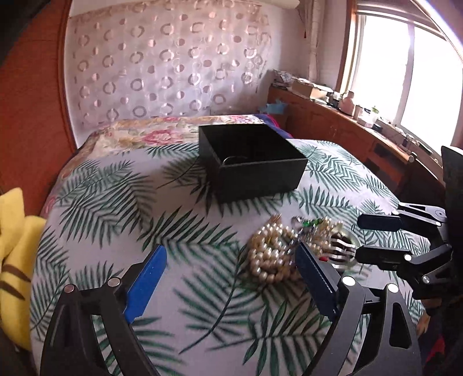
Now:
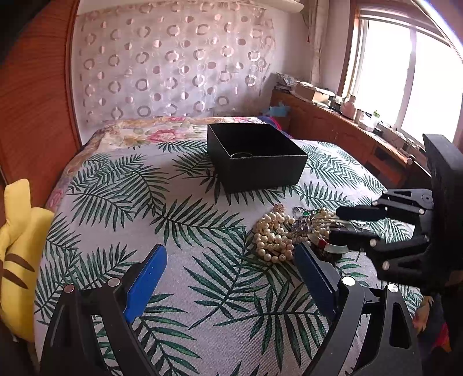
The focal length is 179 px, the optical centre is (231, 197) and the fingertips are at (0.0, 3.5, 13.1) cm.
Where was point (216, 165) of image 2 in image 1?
[209, 171]
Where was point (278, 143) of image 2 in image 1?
[275, 145]
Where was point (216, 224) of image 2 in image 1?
[208, 239]
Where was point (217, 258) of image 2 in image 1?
[208, 278]
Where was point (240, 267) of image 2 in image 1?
[233, 287]
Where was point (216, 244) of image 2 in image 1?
[207, 262]
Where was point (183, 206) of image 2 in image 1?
[172, 218]
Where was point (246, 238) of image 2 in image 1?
[240, 254]
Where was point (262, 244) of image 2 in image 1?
[257, 262]
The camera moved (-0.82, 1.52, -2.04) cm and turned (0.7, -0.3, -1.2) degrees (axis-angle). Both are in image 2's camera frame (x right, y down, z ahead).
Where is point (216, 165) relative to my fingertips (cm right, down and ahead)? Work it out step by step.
Match in image 1: (209, 171)
Lens distortion: small
With the camera's turn undone = (209, 171) rotated by (-0.7, 0.3, 1.2) degrees = (211, 173)
Parallax in y = 173 - 165 = 8 px, too small to triangulate
Depth ~ 27.1 cm
Right of the camera = (x - centre x) * depth / focal length = (216 - 231) * 27.1 / 179 = -2.3 cm
Down from the camera = (y - centre y) * depth / focal length = (165 - 197) * 27.1 / 179 = -4.8 cm
Offset = (right, down, depth) - fingertips = (-2.3, -4.8, 27.1) - (0.0, 3.5, 13.1) = (-2.3, -8.3, 14.0) cm
Between the fingers? no
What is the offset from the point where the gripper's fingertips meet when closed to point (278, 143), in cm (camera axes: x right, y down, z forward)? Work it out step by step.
Match in image 1: (275, 145)
Lens distortion: small
With the camera's turn undone = (275, 145) rotated by (-0.7, 0.3, 1.2) degrees = (277, 148)
Parallax in y = 148 - 143 = 5 px, too small to triangulate
Depth ~ 30.5 cm
Right of the camera ~ 8.6 cm
Down from the camera ~ -9.8 cm
Offset = (right, down, depth) - fingertips = (8.6, -9.8, 30.5) - (0.0, 3.5, 13.1) = (8.6, -13.3, 17.4) cm
Between the fingers? no
